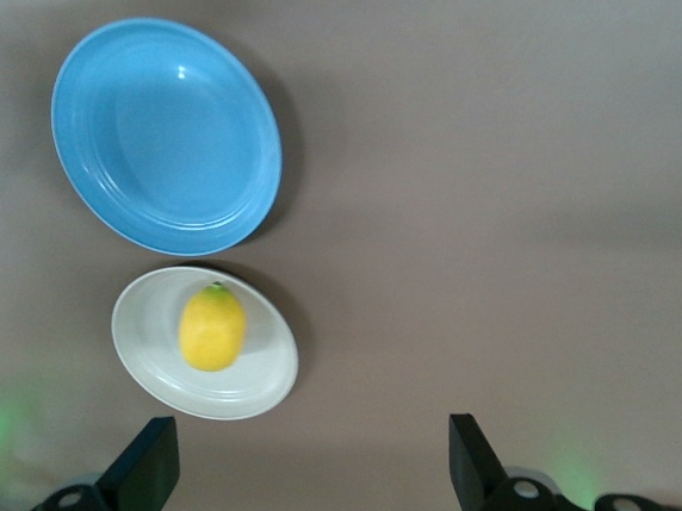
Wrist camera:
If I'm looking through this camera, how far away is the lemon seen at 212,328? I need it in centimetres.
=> Estimated at 42.0cm.
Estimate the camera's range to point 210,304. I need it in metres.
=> I'd estimate 0.422m.
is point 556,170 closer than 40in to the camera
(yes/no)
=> yes
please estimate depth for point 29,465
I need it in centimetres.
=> I'd estimate 65.2cm.
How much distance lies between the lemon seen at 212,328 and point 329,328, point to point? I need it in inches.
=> I get 4.7in.
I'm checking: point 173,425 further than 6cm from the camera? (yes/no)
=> yes
